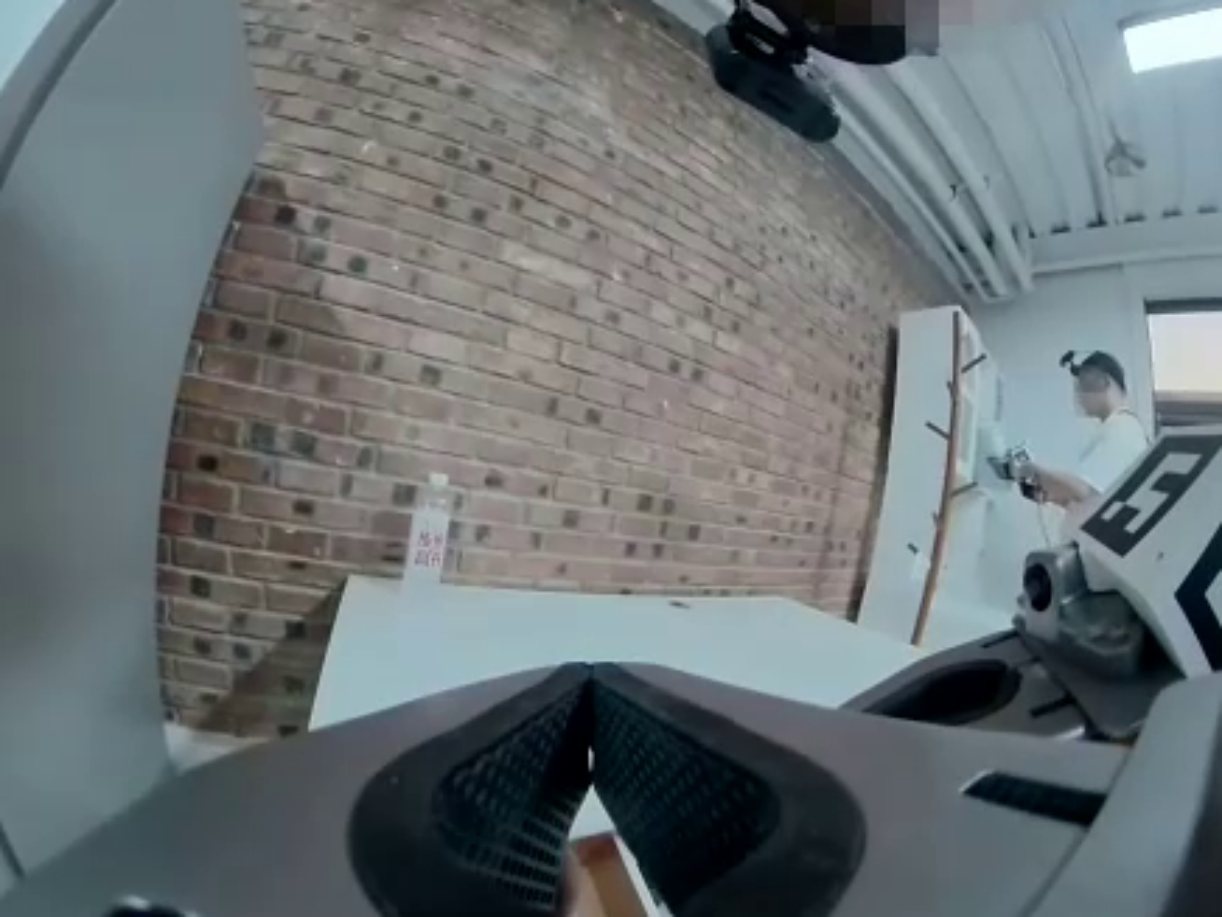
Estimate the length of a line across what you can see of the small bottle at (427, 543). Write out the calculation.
Physical span ≈ 19.3 cm
Endpoints: (421, 584), (439, 473)
Apparent span = √((439 − 421)² + (584 − 473)²) = 112 px
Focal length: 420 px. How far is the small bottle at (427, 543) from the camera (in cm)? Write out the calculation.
Distance from the camera = focal length × physical span / apparent span = 420 × 19.3 / 112 = 72.4 cm
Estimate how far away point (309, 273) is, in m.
0.656
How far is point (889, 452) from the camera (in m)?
1.448
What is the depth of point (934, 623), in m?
1.212
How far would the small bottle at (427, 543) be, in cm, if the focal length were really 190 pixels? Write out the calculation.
Distance from the camera = focal length × physical span / apparent span = 190 × 19.3 / 112 = 32.7 cm
